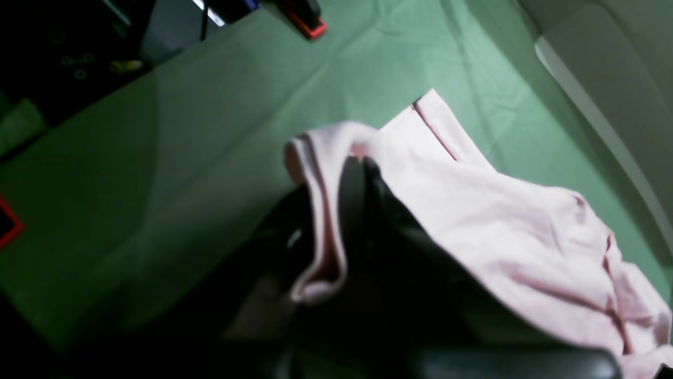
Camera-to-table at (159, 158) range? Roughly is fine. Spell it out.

twenty-four centimetres

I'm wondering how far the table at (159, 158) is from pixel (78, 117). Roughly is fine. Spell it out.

seven centimetres

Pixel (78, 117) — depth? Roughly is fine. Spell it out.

twenty-three centimetres

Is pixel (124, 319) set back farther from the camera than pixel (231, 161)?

no

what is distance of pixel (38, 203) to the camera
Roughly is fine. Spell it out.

twenty-one centimetres

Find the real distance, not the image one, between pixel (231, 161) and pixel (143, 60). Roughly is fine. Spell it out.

fifty-five centimetres

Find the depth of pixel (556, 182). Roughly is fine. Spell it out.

forty-three centimetres

